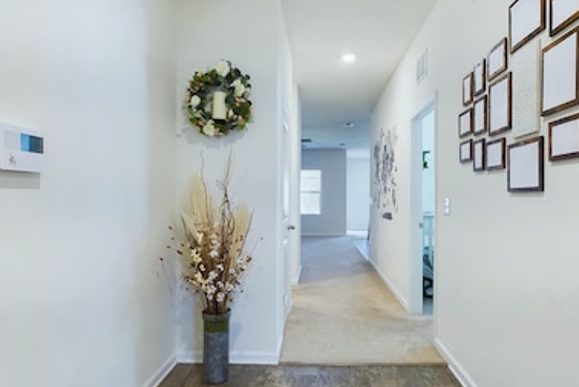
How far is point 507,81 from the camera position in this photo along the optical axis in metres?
2.10

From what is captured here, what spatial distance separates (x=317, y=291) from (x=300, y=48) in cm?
289

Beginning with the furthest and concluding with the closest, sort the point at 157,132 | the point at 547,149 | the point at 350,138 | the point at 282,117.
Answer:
the point at 350,138 > the point at 282,117 > the point at 157,132 > the point at 547,149

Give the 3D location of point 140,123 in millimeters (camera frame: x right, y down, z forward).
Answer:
(-853, -400, 2577)

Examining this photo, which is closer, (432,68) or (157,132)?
(157,132)

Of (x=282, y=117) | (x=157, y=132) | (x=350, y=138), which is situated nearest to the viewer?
(x=157, y=132)

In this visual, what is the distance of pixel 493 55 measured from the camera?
2.28 metres

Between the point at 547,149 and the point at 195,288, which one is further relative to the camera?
the point at 195,288

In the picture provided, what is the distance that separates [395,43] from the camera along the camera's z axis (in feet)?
14.3

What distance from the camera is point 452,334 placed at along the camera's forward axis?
2.89 meters

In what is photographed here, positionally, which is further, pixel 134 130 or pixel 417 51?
pixel 417 51

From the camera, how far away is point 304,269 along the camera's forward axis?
716cm

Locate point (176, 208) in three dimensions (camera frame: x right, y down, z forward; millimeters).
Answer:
(-782, 113, 3096)

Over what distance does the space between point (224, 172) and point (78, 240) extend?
1328 millimetres

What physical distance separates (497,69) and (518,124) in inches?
16.1

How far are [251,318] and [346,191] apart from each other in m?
10.8

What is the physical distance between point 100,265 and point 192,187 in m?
1.11

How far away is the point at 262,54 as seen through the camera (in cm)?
313

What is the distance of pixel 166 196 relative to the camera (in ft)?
9.66

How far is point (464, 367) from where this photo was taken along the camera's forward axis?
8.58ft

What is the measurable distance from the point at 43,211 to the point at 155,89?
134cm

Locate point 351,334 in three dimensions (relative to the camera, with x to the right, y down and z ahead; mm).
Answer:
(538, 1209, 3648)

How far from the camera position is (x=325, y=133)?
1001cm
